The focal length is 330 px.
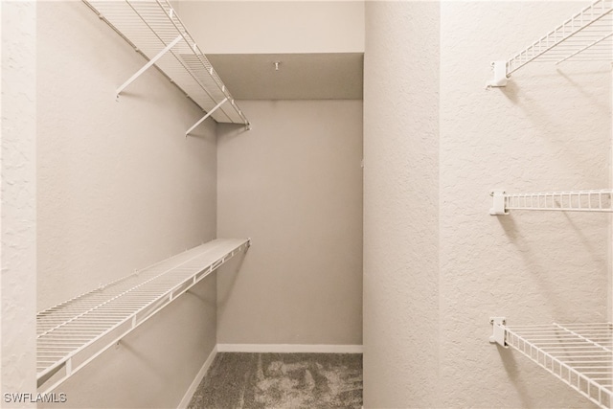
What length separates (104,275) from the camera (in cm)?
113

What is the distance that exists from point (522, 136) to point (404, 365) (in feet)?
2.46

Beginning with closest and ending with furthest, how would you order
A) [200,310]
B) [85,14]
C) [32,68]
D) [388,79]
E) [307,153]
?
[32,68]
[85,14]
[388,79]
[200,310]
[307,153]

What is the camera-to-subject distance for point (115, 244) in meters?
1.19

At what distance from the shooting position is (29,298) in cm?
47

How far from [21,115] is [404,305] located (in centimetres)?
102

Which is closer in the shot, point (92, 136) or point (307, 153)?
point (92, 136)

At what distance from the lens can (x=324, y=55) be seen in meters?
1.83

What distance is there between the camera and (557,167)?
805 mm

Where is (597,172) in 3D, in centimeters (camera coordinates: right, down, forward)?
(70, -8, 80)

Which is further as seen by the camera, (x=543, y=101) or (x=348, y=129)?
(x=348, y=129)

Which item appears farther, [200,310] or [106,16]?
[200,310]

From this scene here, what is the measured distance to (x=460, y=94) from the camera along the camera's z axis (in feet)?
2.67

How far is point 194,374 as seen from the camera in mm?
2107

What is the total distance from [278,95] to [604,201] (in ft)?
6.97

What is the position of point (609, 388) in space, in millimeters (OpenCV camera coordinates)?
(569, 345, 621)

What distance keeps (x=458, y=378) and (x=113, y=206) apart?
1207 mm

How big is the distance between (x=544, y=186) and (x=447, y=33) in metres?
0.44

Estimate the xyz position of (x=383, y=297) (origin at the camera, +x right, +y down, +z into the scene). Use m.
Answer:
(0.31, 0.37, 1.31)

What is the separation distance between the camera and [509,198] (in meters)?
0.80

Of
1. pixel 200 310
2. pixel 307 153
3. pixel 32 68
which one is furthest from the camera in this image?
pixel 307 153

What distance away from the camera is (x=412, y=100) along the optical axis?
990mm

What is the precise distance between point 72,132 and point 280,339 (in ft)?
7.13
